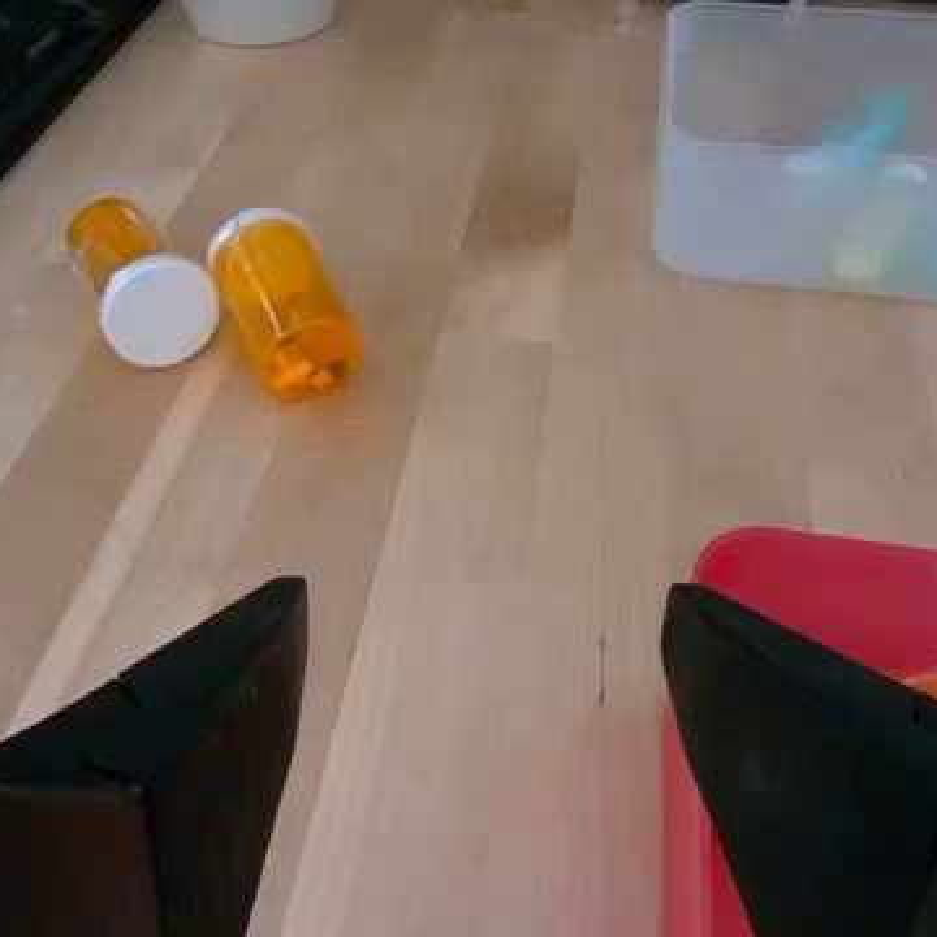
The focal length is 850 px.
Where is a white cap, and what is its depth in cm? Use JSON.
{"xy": [160, 290], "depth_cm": 31.6}
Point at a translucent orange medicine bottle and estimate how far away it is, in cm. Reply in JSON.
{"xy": [298, 334], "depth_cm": 31.2}
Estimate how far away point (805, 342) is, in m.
0.34
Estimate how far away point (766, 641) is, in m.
0.09
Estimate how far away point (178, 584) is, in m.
0.28
